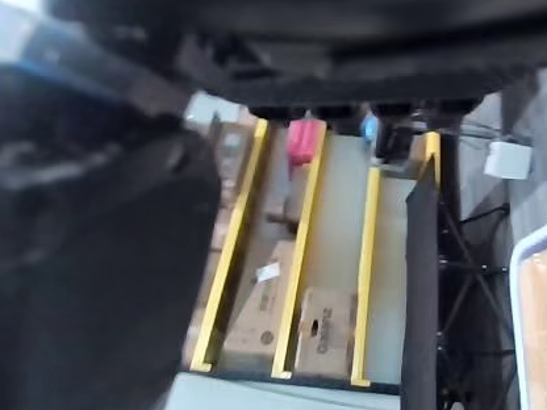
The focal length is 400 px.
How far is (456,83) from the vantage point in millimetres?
62

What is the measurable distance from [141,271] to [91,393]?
1.7 centimetres

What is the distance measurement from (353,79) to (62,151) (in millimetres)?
42

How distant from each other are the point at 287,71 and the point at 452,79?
27 millimetres

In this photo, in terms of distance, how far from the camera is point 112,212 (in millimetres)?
53

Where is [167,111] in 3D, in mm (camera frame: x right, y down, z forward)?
(-15, -14, 60)

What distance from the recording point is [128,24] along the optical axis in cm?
5.2

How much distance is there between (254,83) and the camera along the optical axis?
0.066 meters

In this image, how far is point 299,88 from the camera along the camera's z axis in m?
0.068

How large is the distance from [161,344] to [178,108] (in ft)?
0.119

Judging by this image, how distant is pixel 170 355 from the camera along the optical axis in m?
0.067

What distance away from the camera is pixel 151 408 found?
6.8 cm

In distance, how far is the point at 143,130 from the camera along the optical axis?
0.184 feet

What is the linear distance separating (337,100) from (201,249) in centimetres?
3.6

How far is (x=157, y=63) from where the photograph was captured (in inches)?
2.27

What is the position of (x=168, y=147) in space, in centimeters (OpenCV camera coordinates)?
(-1.5, -0.8, 5.8)

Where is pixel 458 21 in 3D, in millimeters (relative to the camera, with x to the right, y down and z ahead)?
(23, -23, 47)

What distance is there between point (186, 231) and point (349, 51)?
0.118 feet

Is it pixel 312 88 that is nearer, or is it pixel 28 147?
pixel 28 147

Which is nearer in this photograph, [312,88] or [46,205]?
[46,205]
